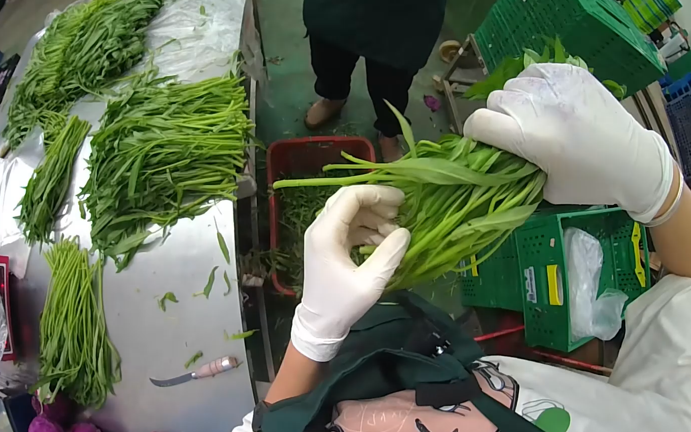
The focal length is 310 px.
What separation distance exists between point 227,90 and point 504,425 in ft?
2.25

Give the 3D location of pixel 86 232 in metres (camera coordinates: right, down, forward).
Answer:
(-0.597, 0.019, 0.523)

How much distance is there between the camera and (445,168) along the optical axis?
0.573ft

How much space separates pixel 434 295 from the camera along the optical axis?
1376mm

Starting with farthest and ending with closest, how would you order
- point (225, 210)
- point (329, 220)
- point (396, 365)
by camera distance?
point (225, 210) > point (396, 365) > point (329, 220)

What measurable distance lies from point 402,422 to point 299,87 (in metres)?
1.59

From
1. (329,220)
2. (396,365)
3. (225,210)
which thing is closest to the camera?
(329,220)

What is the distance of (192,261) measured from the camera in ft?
1.77

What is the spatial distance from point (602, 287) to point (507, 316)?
0.50 m

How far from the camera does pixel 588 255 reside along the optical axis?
0.73 metres

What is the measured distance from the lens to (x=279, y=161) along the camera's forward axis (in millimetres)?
1171

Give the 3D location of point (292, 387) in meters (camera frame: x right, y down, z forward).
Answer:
(-0.053, 0.167, 0.265)

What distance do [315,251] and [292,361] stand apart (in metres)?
0.12

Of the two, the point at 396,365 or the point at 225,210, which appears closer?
the point at 396,365

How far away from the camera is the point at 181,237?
548 millimetres

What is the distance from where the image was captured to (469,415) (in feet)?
0.64

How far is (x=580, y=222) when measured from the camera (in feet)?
3.17

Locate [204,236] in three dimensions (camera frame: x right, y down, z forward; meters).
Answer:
(-0.272, 0.035, 0.552)

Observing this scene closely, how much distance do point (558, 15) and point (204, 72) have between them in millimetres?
1038

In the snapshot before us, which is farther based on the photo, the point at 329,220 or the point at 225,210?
the point at 225,210

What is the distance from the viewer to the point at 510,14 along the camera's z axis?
2.955 feet

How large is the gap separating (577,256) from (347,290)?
0.82 meters
